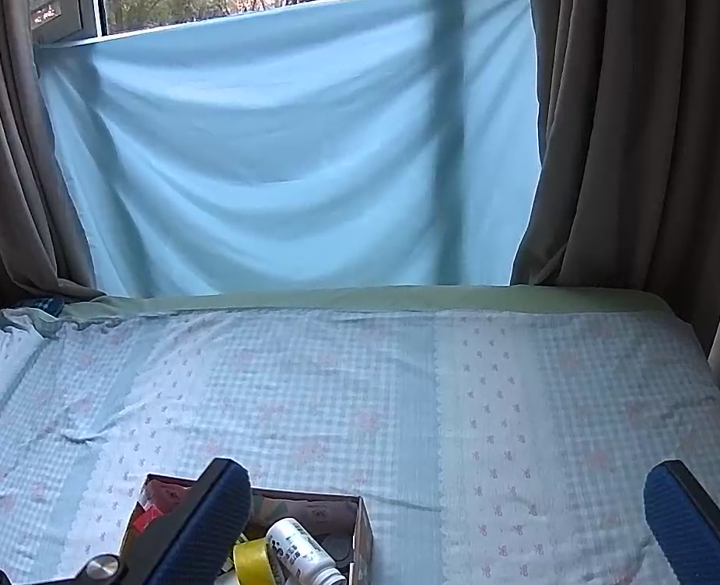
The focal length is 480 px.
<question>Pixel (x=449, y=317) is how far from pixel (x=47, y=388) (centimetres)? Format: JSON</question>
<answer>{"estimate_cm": 88.6}</answer>
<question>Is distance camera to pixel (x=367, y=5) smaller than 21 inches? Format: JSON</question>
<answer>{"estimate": false}</answer>
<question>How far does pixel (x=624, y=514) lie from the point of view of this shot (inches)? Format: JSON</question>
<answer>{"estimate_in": 20.1}</answer>
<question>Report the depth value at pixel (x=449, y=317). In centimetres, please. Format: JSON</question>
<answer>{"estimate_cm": 88.2}</answer>
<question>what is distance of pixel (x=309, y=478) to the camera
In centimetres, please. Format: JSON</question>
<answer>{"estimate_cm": 65.1}</answer>
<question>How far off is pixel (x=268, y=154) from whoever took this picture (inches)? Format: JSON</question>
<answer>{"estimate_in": 42.7}</answer>
